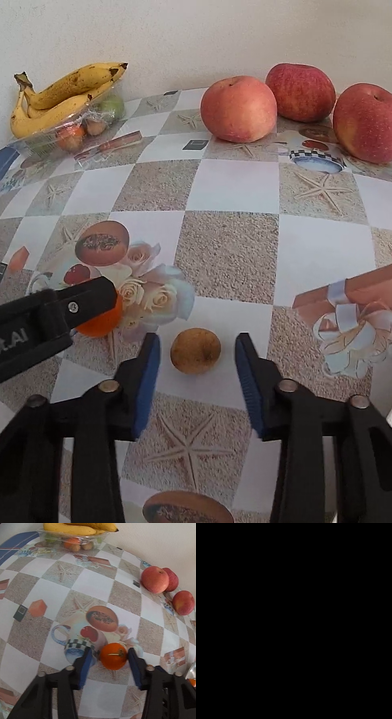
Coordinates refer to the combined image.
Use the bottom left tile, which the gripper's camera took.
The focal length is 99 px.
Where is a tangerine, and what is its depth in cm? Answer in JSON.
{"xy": [113, 656], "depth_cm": 10.9}
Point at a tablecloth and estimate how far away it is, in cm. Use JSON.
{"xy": [91, 578], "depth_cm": 16.9}
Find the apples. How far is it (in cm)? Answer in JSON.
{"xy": [155, 579], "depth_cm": 18.8}
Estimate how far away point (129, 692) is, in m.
0.126
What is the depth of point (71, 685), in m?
0.060
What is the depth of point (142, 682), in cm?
6.8
